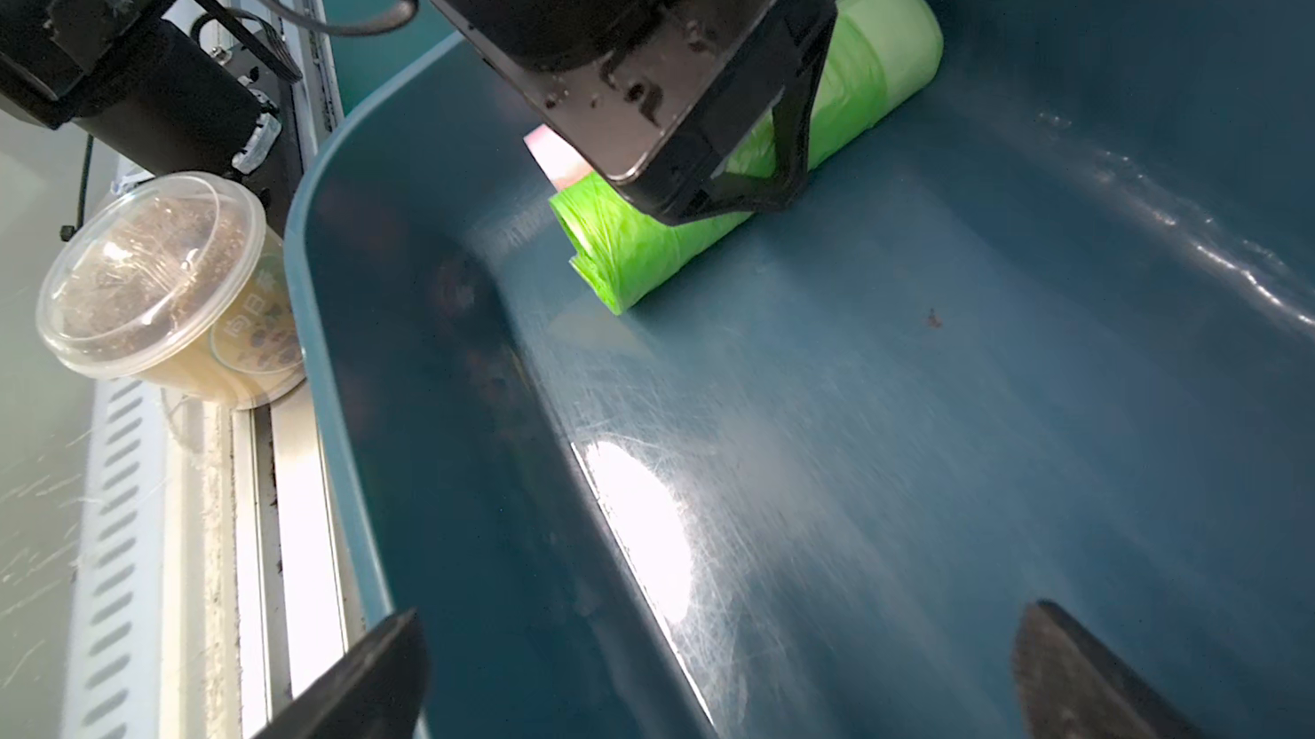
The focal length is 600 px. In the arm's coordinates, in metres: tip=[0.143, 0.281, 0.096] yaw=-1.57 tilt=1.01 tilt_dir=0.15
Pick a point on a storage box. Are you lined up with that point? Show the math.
Storage box: at (1133, 85)
Going straight down, the gripper lands at: (783, 675)
Error right in the picture ≈ 0.122 m
Error up in the picture ≈ 0.148 m
Picture right, in the arm's axes = (cos(yaw), sin(yaw)) = (cos(-1.57), sin(-1.57)) = (0.001, -1.000)
Picture up, in the arm's axes = (-sin(yaw), cos(yaw)) = (1.000, 0.001)
Move = error right × picture right + error up × picture up = 0.122 × (0.001, -1.000) + 0.148 × (1.000, 0.001) = (0.148, -0.122) m
Target = tip + move = (0.143, 0.281) + (0.148, -0.122) = (0.291, 0.159) m
Distance to move = √(0.148² + (-0.122)²) = 0.192 m
Lined up (within 0.02 m)? 0.192 ≥ 0.02, so no
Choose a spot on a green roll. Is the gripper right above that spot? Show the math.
Green roll: at (637, 240)
Going straight down, the gripper lands at: (783, 675)
Error right in the picture ≈ -0.037 m
Error up in the picture ≈ 0.122 m
Picture right, in the arm's axes = (cos(yaw), sin(yaw)) = (cos(-1.57), sin(-1.57)) = (0.001, -1.000)
Picture up, in the arm's axes = (-sin(yaw), cos(yaw)) = (1.000, 0.001)
Move = error right × picture right + error up × picture up = -0.037 × (0.001, -1.000) + 0.122 × (1.000, 0.001) = (0.122, 0.037) m
Target = tip + move = (0.143, 0.281) + (0.122, 0.037) = (0.265, 0.318) m
Distance to move = √(0.122² + 0.037²) = 0.127 m
Lined up (within 0.02 m)? 0.127 ≥ 0.02, so no
